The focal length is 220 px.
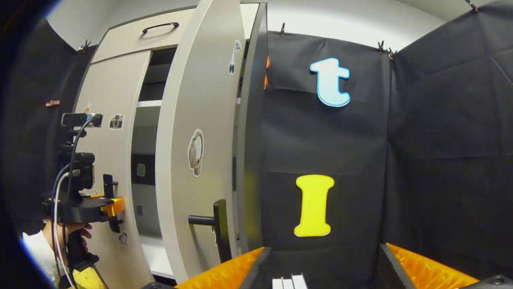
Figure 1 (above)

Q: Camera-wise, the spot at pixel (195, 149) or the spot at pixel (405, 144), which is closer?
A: The spot at pixel (195, 149).
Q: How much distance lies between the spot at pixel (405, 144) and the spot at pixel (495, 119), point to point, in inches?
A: 18.9 inches.
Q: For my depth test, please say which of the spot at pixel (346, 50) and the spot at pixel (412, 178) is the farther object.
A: The spot at pixel (346, 50).
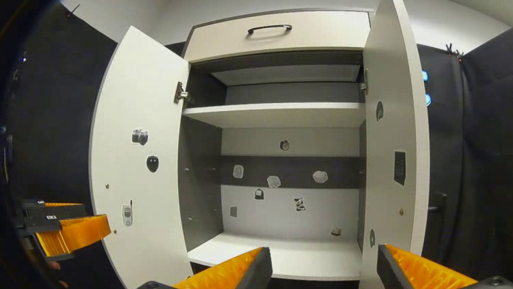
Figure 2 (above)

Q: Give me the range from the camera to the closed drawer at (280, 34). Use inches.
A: 19.6 inches.
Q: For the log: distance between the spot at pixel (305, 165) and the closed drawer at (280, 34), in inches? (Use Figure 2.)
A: 19.3 inches.
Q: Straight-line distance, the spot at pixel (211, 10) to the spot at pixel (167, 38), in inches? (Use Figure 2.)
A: 15.4 inches.
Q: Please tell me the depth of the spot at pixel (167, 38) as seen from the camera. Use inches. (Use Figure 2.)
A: 54.4 inches.
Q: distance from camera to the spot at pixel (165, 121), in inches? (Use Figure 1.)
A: 6.9 inches.
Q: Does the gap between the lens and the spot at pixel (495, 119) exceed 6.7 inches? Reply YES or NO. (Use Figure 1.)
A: YES.
